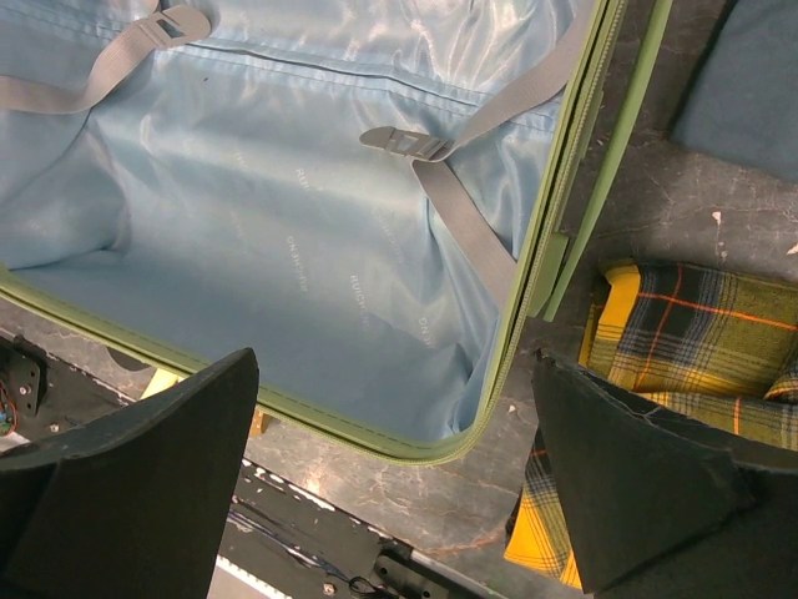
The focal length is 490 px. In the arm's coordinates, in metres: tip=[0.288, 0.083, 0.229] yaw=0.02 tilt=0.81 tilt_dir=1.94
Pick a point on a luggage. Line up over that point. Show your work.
Luggage: at (203, 205)
Spot straight below the gripper: (490, 287)
Error right in the picture ≈ -0.246 m
Error up in the picture ≈ 0.060 m
Picture right, in the arm's axes = (cos(yaw), sin(yaw)) = (cos(0.02), sin(0.02)) = (1.000, 0.020)
Picture up, in the arm's axes = (-sin(yaw), cos(yaw)) = (-0.020, 1.000)
Move = error right × picture right + error up × picture up = -0.246 × (1.000, 0.020) + 0.060 × (-0.020, 1.000) = (-0.247, 0.055) m
Target = tip + move = (0.288, 0.083) + (-0.247, 0.055) = (0.041, 0.138) m
Distance to move = √((-0.247)² + 0.055²) = 0.253 m
Lined up to begin with (within 0.02 m)? 0.253 ≥ 0.02, so no
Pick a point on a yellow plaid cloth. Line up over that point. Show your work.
Yellow plaid cloth: at (700, 340)
Spot straight below the gripper: (490, 287)
Error right in the picture ≈ 0.126 m
Error up in the picture ≈ -0.027 m
Picture right, in the arm's axes = (cos(yaw), sin(yaw)) = (cos(0.02), sin(0.02)) = (1.000, 0.020)
Picture up, in the arm's axes = (-sin(yaw), cos(yaw)) = (-0.020, 1.000)
Move = error right × picture right + error up × picture up = 0.126 × (1.000, 0.020) + (-0.027) × (-0.020, 1.000) = (0.127, -0.024) m
Target = tip + move = (0.288, 0.083) + (0.127, -0.024) = (0.415, 0.059) m
Distance to move = √(0.127² + (-0.024)²) = 0.129 m
Lined up to begin with (within 0.02 m)? 0.129 ≥ 0.02, so no
